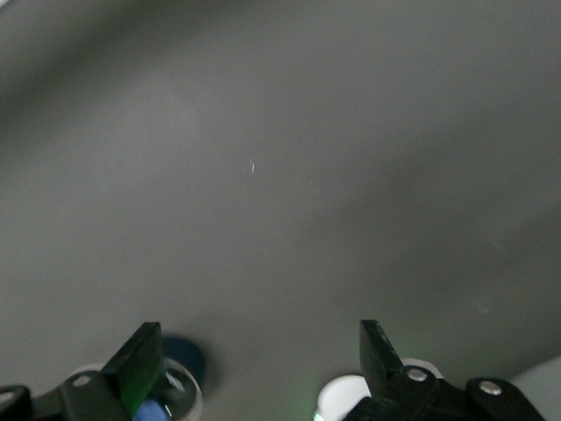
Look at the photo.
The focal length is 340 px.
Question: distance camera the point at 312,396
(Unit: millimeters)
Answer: 768

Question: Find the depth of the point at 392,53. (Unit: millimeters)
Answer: 593

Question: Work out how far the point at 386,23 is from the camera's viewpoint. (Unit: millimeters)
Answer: 580

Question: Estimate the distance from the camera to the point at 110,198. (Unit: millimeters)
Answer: 629

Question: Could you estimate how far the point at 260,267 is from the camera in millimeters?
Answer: 681

